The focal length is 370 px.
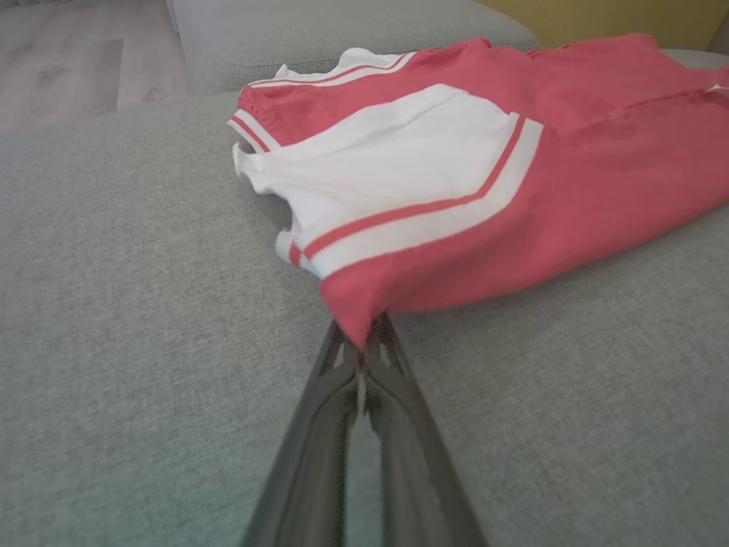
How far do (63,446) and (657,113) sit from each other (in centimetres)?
34.8

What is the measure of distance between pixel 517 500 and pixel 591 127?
0.209 metres

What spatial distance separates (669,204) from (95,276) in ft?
0.844

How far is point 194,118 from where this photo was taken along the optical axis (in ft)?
0.831

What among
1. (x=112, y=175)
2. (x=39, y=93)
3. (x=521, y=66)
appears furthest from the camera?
(x=39, y=93)

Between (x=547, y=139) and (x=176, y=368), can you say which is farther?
(x=547, y=139)

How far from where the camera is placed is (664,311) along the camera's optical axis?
0.142m

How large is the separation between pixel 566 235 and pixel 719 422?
0.082m

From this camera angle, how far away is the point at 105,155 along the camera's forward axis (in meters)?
0.216

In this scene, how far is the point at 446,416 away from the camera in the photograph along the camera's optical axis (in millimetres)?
112

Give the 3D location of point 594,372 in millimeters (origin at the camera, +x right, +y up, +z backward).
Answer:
(79, -34, -124)

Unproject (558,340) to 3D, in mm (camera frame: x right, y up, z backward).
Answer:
(69, -24, -131)

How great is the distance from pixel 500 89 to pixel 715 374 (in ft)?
0.641

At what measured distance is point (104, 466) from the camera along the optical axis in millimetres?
98

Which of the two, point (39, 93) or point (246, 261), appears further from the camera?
point (39, 93)

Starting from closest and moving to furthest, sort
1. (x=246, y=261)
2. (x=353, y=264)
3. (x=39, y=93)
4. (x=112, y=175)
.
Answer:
(x=353, y=264)
(x=246, y=261)
(x=112, y=175)
(x=39, y=93)

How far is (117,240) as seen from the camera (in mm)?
159

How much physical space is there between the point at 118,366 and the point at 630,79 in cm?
37.2

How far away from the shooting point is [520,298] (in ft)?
0.469

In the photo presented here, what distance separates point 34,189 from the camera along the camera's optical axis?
19.0cm

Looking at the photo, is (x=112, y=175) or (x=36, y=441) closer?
(x=36, y=441)

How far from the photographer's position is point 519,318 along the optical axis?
0.448 ft

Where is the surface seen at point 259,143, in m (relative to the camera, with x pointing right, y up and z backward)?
(-0.055, 0.068, -0.197)
